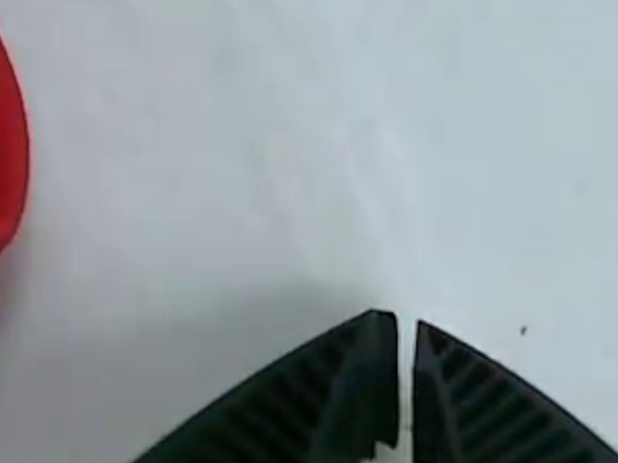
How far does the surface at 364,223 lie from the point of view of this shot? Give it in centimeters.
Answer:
Close to 13.7 centimeters.
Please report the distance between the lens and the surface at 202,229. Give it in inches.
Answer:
Its depth is about 5.5 inches.
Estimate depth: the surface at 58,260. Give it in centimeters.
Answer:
About 14.1 centimeters.
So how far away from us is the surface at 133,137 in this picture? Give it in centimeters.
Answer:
Depth: 14.0 centimeters.
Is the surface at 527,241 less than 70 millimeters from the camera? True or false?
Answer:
false
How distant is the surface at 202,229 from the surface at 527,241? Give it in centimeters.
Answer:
That's roughly 4.8 centimeters.
